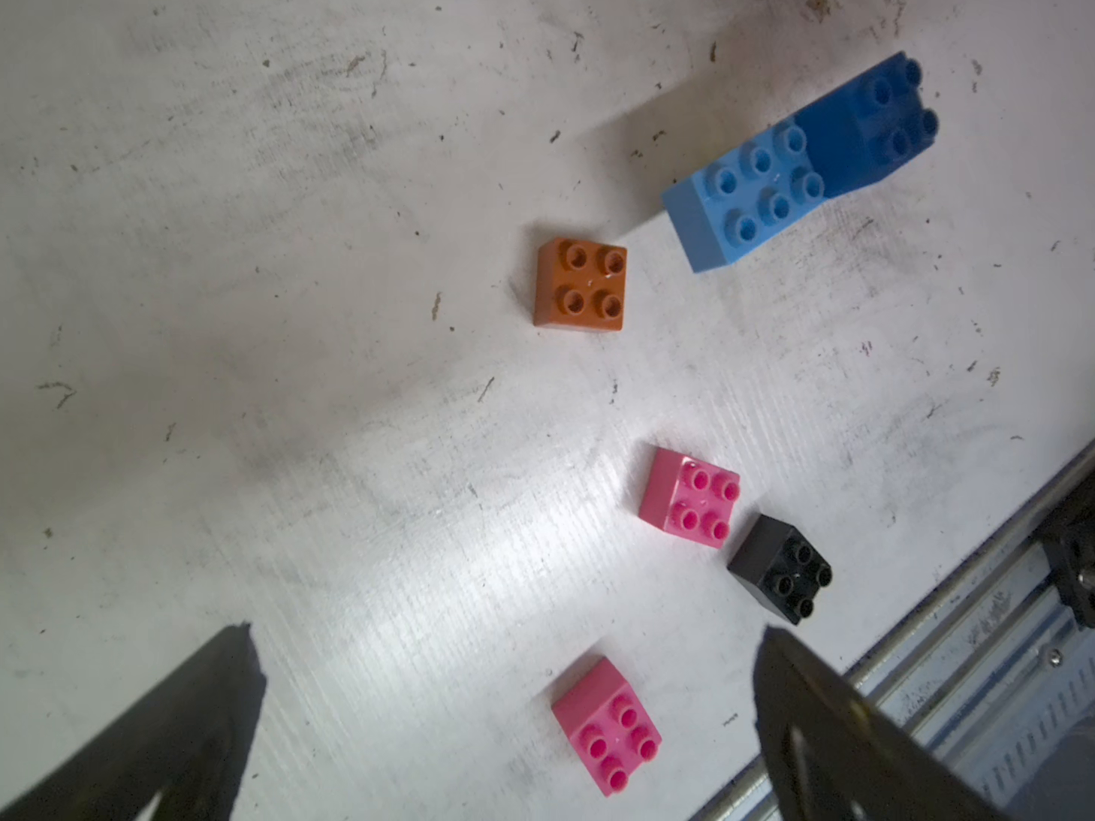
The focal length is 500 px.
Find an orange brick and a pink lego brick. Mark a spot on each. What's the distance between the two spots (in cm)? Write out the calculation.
Orange brick: pixel (580, 268), depth ≈ 19.1 cm
Pink lego brick: pixel (610, 731), depth ≈ 20.1 cm
Offset in the image plane ≈ 17.3 cm
Depth offset = 20.1 − 19.1 = 1.0 cm
Distance = √(offset in the image plane² + depth offset²) = √(17.3² + 1.0²) = 17.3 cm
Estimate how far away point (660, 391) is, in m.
0.229
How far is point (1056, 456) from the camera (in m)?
0.310
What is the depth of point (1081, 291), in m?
0.313
